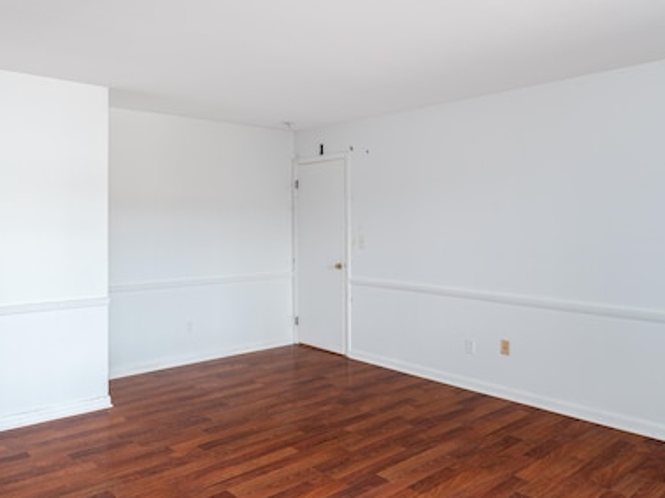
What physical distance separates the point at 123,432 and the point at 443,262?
2896 mm

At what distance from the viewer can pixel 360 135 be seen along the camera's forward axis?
558 centimetres

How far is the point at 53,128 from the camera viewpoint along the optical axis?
3920 mm

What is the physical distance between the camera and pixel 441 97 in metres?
4.60

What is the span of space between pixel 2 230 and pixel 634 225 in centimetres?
423

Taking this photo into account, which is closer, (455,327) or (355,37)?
(355,37)

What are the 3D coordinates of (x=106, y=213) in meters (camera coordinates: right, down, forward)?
(-1.73, -0.27, 4.18)

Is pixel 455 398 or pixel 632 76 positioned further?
pixel 455 398

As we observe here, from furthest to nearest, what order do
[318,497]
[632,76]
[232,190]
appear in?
[232,190] > [632,76] > [318,497]

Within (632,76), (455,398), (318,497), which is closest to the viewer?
(318,497)

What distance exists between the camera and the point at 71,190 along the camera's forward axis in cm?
400

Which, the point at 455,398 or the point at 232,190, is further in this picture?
the point at 232,190

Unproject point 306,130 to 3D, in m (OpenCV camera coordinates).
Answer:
(-0.30, -1.30, 6.19)

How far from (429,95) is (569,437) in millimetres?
2745

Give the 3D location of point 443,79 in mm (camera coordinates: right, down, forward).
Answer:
(783, -1199, 4057)

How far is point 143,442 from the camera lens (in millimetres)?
3452

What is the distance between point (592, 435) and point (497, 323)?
43.5 inches

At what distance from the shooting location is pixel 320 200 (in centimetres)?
604

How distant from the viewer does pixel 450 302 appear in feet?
15.8

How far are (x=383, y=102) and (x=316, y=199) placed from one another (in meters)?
1.58

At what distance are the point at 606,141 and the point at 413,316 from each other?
7.04ft

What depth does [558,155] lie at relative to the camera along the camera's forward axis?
4.11m

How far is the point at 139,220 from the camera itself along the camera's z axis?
5.07 m
